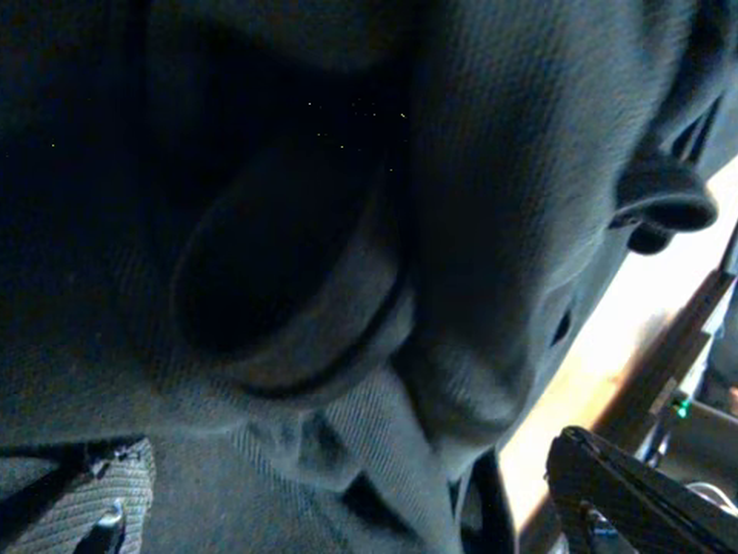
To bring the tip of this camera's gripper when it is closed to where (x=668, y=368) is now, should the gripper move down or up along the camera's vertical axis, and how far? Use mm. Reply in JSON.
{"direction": "down", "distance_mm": 43}

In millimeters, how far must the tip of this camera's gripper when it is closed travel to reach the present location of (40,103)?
76

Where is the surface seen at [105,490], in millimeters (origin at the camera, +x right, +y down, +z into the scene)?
(-42, 34, 77)

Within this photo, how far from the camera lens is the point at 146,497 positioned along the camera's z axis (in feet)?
0.312

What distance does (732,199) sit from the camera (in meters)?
0.466

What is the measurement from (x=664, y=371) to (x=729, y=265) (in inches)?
7.76

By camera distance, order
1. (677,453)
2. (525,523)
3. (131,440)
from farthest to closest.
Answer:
(677,453) > (525,523) > (131,440)

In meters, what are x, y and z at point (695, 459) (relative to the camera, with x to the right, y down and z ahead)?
(0.245, 0.137, 0.381)

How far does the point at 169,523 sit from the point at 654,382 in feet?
1.352

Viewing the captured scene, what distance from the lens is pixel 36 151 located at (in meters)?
0.066

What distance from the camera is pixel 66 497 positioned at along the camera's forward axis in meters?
0.067

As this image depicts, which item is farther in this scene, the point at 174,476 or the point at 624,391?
the point at 624,391

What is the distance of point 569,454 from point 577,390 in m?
0.235

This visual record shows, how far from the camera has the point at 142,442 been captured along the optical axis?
0.091 m

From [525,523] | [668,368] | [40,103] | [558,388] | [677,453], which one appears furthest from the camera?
[668,368]

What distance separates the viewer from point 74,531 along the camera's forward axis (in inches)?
2.74

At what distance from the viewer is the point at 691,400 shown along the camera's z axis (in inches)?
15.82

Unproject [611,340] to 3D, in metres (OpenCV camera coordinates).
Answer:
(0.153, 0.040, 0.321)

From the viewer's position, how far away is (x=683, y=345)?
0.443 m

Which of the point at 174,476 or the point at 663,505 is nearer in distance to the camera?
the point at 663,505

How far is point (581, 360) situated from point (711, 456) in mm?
179

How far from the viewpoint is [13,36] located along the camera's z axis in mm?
61

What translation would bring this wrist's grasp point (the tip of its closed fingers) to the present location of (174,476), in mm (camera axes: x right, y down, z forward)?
(-37, 8, 9)

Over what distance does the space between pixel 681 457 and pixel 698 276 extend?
0.576 ft

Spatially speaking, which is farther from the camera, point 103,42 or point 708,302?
point 708,302

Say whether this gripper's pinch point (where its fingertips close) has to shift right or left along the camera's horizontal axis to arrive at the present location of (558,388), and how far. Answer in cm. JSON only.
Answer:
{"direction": "right", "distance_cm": 10.7}
